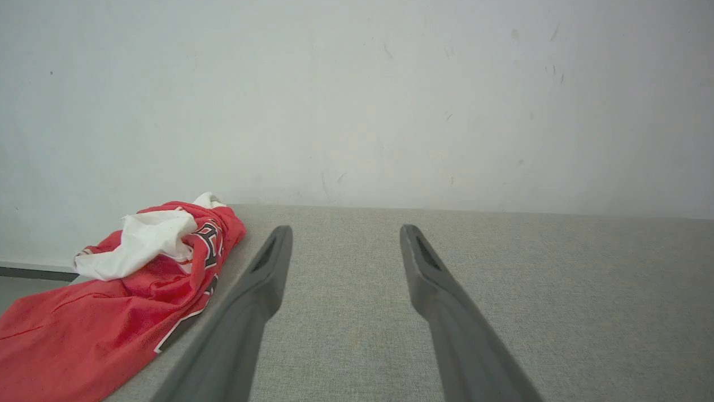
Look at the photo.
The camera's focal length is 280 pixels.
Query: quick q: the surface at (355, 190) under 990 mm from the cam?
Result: yes
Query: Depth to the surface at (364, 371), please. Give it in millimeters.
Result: 220 mm
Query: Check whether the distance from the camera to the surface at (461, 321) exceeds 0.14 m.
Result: no
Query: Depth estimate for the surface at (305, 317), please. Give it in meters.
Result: 0.263 m
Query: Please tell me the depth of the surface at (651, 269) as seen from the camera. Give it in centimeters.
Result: 31.7 cm
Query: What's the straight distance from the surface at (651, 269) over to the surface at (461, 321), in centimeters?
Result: 41.5 cm
